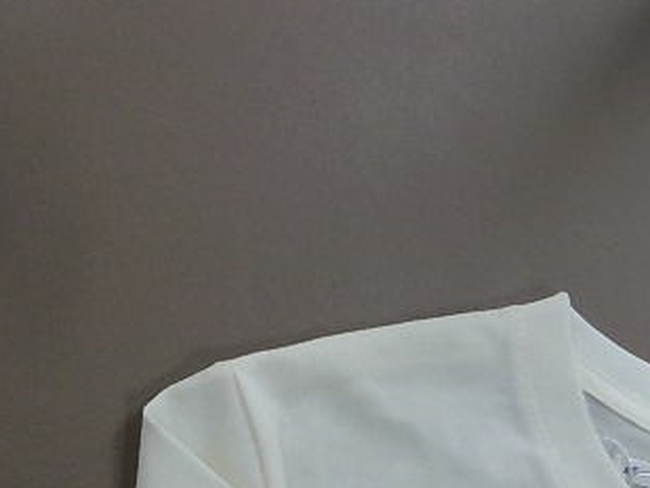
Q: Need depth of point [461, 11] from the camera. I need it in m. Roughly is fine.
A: The camera is 0.39 m from point [461, 11].
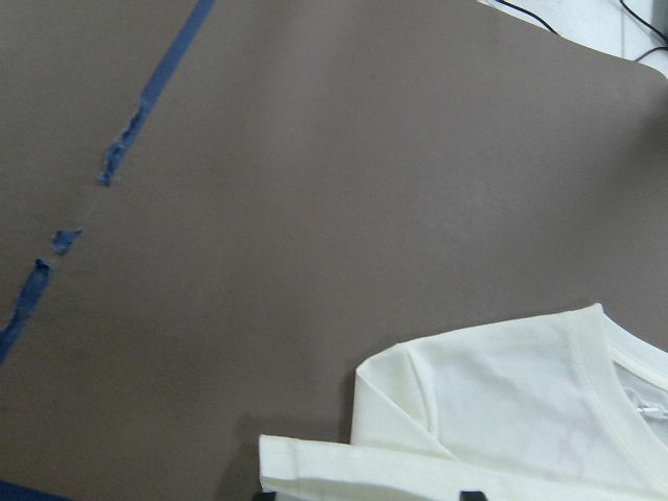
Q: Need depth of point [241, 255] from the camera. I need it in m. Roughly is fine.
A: The camera is 0.26 m from point [241, 255].
